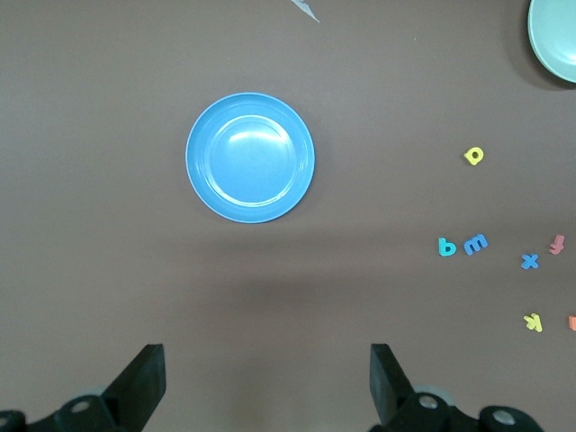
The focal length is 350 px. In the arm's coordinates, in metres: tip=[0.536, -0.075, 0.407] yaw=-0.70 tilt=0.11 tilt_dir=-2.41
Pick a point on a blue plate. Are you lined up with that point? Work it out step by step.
Blue plate: pixel (250, 148)
Where the gripper would land: (287, 210)
Offset right in the image ≈ -0.058 m
Offset up in the image ≈ 0.096 m
Image right, in the arm's axes = (cos(yaw), sin(yaw)) = (cos(-0.70), sin(-0.70)) = (0.765, -0.644)
Image up, in the arm's axes = (-sin(yaw), cos(yaw)) = (0.644, 0.765)
Move = offset right × image right + offset up × image up = -0.058 × (0.765, -0.644) + 0.096 × (0.644, 0.765) = (0.017, 0.111) m
Target = tip + move = (0.536, -0.075) + (0.017, 0.111) = (0.553, 0.036) m
Distance to move = √(0.017² + 0.111²) = 0.112 m
Lined up (within 0.02 m)? 0.112 ≥ 0.02, so no
